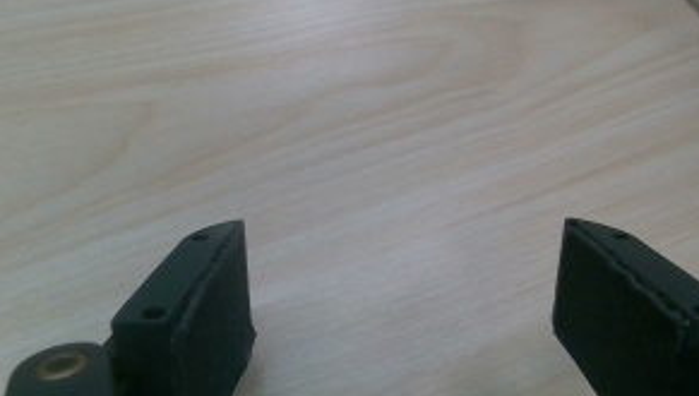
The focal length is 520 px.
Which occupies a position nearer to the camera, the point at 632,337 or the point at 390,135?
the point at 632,337

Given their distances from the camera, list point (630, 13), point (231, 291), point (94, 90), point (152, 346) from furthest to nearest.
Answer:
1. point (630, 13)
2. point (94, 90)
3. point (231, 291)
4. point (152, 346)

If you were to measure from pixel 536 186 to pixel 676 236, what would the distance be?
0.138ft

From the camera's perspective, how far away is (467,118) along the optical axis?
0.527 ft

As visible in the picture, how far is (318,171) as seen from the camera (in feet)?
0.47

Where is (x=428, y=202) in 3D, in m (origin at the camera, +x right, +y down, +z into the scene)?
(0.022, 0.001, 0.144)

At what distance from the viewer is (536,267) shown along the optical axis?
5.41 inches

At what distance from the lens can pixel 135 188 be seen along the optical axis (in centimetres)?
13.5

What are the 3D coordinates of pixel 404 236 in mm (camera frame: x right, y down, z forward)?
(15, 10, 138)

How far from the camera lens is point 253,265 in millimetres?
129

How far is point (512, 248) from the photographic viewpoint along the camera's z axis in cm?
14.0

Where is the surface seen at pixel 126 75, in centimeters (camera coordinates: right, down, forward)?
(-6.5, -3.5, 15.3)

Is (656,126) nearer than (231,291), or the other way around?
(231,291)

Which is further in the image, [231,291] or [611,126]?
[611,126]

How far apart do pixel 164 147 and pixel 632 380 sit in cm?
12.1

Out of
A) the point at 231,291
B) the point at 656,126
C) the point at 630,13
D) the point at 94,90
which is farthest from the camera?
the point at 630,13

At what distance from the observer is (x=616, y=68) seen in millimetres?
181

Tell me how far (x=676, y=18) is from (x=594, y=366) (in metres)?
0.17

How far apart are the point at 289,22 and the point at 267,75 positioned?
0.94 inches

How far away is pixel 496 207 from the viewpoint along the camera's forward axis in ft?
0.48

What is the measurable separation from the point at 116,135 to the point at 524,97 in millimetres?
123

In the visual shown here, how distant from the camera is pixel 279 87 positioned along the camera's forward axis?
0.517 ft
